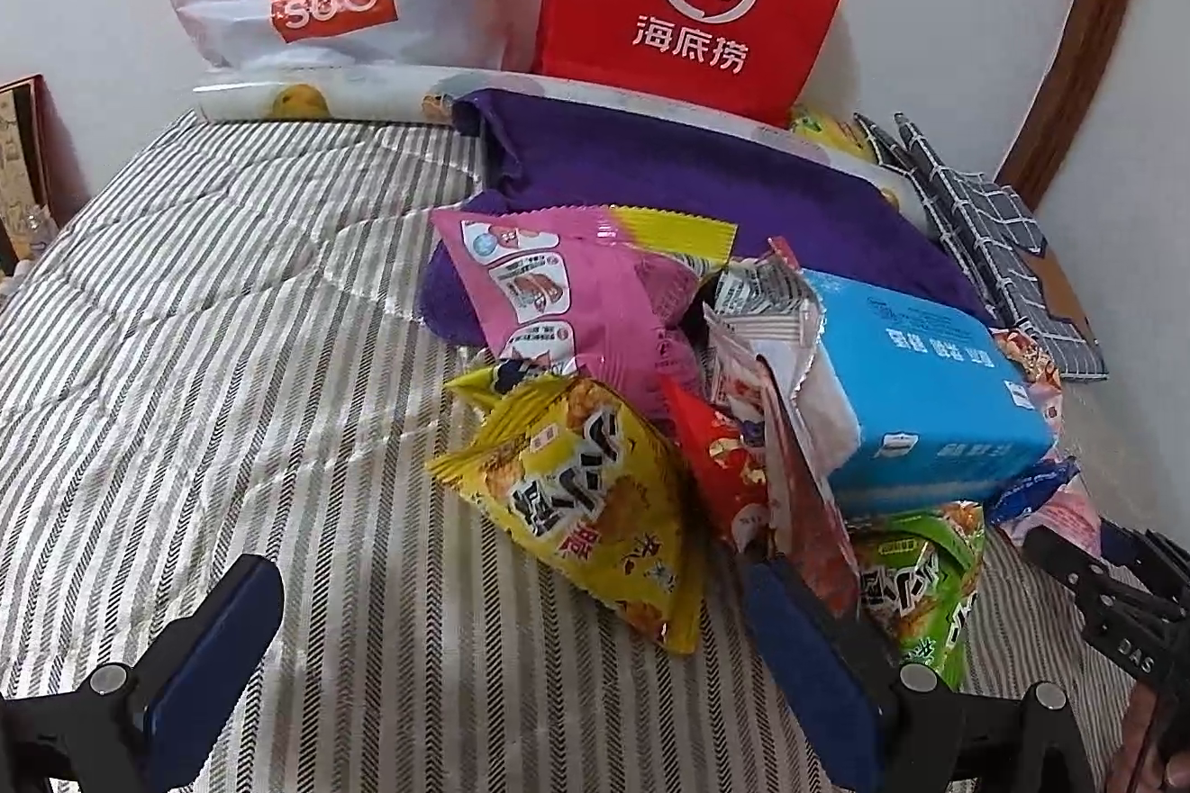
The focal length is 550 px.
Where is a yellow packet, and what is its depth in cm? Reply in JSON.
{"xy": [567, 469], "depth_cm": 13.2}
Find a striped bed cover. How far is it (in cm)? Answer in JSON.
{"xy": [451, 750], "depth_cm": 12.0}
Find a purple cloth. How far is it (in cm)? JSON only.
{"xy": [557, 152], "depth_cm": 33.5}
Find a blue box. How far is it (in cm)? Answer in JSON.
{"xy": [952, 424], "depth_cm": 14.9}
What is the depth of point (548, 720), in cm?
12.9
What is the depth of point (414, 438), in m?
0.183
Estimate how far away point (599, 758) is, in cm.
12.3
